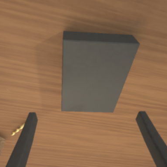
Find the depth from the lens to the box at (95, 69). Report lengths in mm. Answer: approx. 132 mm
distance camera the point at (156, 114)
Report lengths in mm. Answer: approx. 217 mm
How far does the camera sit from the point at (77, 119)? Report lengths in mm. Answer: approx. 212 mm
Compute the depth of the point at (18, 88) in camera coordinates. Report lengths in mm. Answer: approx. 166 mm
